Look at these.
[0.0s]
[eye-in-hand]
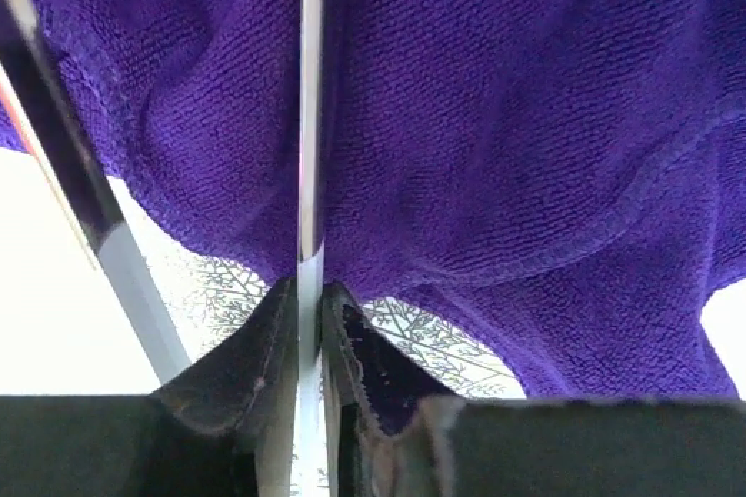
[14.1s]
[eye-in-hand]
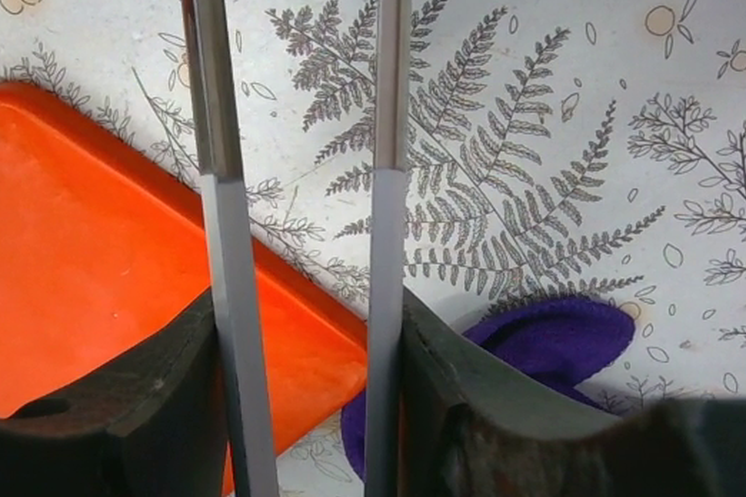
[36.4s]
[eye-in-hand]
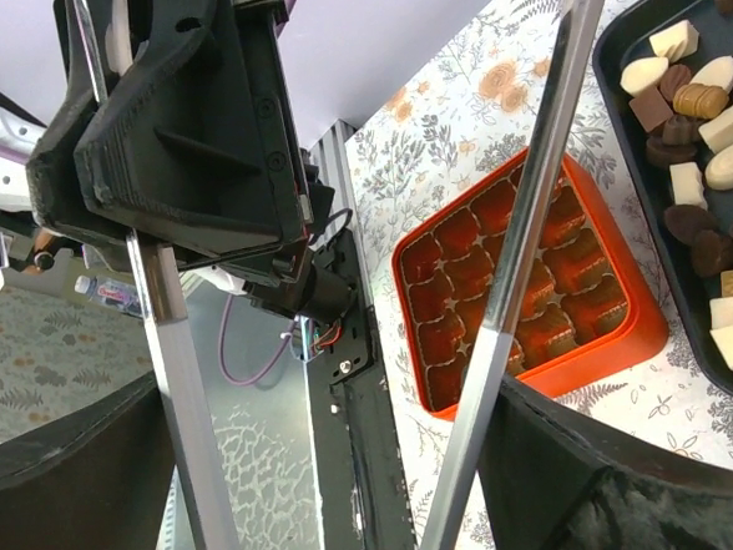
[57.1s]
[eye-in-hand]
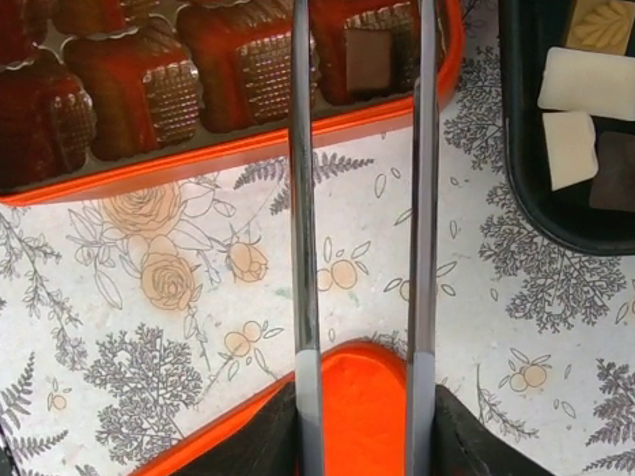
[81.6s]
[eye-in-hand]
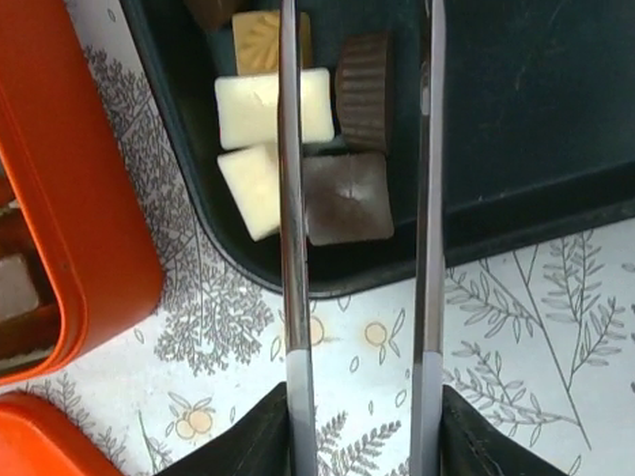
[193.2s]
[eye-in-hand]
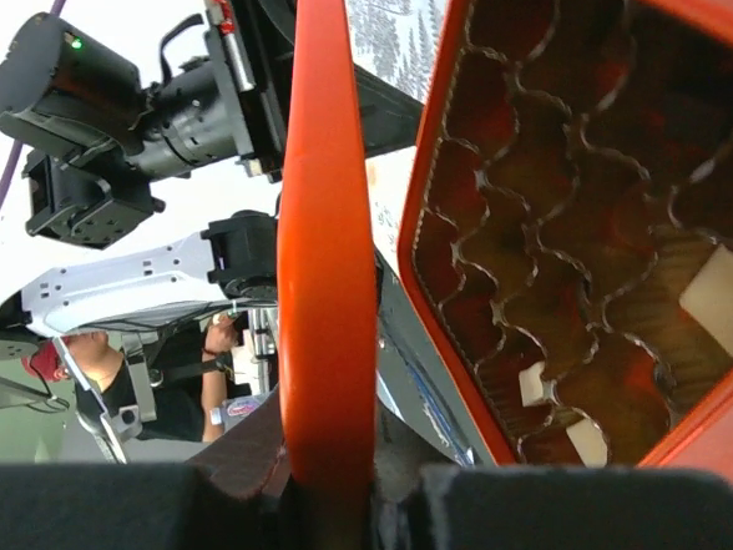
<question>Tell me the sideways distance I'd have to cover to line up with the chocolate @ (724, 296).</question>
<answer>135 millimetres right</answer>
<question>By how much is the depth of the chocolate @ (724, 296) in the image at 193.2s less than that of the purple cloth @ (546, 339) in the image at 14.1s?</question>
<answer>43 millimetres</answer>
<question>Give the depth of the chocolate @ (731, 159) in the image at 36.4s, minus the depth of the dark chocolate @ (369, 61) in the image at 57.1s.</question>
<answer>164 millimetres</answer>
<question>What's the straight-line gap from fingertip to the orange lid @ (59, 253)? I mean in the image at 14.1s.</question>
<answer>approx. 137 millimetres</answer>
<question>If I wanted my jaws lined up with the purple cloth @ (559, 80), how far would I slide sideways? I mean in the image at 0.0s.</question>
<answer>44 millimetres right</answer>
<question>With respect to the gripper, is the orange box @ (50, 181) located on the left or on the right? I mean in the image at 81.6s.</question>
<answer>left</answer>
